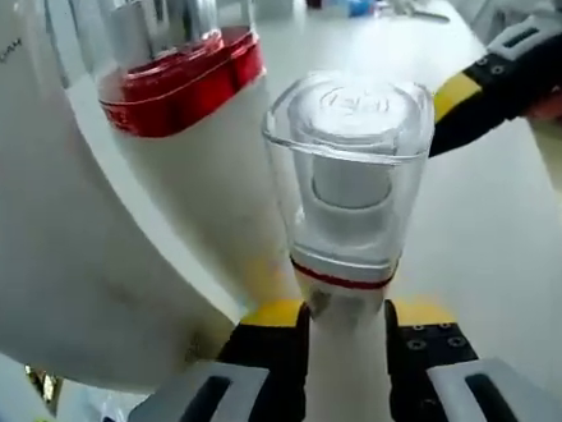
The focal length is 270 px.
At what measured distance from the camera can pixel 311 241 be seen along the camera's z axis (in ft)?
0.188

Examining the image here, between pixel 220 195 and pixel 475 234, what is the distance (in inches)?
6.51

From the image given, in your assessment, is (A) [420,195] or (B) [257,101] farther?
(A) [420,195]

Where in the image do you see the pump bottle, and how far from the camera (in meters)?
[178, 62], 0.046 meters

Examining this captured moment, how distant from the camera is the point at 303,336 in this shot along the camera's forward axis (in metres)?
0.090

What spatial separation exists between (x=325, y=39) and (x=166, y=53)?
48.9 centimetres

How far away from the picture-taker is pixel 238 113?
5.6 cm

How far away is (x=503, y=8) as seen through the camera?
98.6 centimetres

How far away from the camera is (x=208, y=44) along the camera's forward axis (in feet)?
0.160

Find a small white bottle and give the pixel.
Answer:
(346,189)

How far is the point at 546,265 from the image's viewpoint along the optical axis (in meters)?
0.116

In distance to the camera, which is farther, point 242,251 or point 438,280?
point 438,280

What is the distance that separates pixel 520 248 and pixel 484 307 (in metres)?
0.057

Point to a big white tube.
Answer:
[5, 215]

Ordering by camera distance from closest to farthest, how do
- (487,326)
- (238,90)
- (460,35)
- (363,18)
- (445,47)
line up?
(238,90)
(487,326)
(445,47)
(460,35)
(363,18)

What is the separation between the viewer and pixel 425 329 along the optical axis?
76 millimetres

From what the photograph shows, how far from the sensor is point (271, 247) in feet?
0.306

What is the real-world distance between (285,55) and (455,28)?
0.500m

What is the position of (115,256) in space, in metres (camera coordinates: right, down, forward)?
(-0.036, 0.010, 0.050)

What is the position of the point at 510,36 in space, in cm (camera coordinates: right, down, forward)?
(10.7, -8.5, 7.5)
